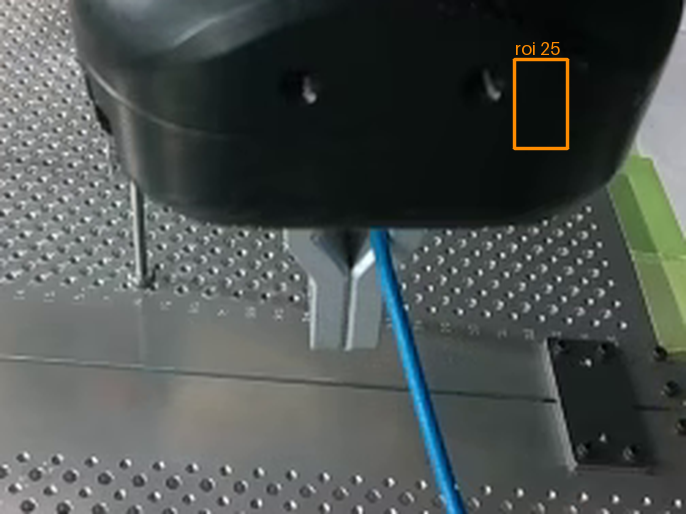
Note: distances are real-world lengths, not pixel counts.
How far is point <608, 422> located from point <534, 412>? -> About 4.8 cm.
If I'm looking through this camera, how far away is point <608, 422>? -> About 55.8 cm.
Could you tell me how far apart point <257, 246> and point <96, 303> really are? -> About 12.9 cm.
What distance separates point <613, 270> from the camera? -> About 66.2 cm.
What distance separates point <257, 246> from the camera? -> About 62.6 cm.
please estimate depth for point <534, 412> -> About 55.8 cm.
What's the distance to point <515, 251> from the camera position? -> About 65.9 cm.
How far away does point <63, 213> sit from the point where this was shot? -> About 61.6 cm.
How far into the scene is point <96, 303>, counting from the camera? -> About 56.6 cm.
